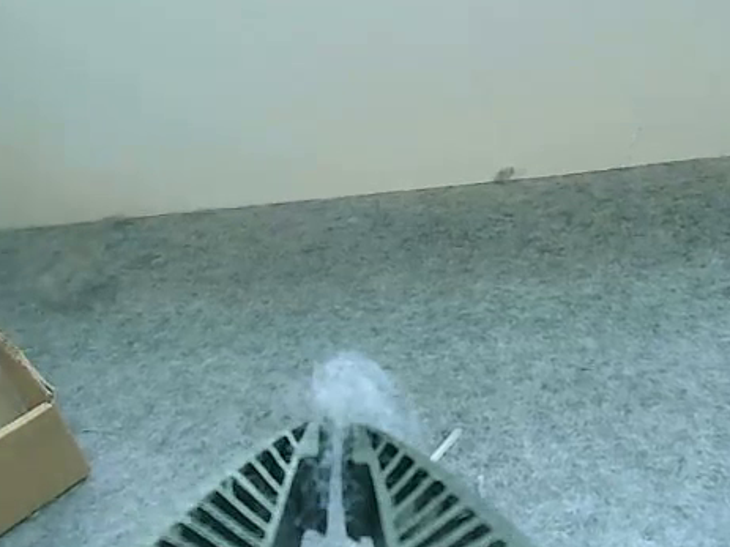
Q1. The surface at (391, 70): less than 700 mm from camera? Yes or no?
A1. Yes

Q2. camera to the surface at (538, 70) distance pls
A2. 416 mm

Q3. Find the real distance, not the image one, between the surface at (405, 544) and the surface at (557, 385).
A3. 211 mm

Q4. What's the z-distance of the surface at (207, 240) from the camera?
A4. 455 mm

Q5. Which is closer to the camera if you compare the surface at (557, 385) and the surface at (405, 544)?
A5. The surface at (405, 544)

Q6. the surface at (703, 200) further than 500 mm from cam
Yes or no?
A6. No

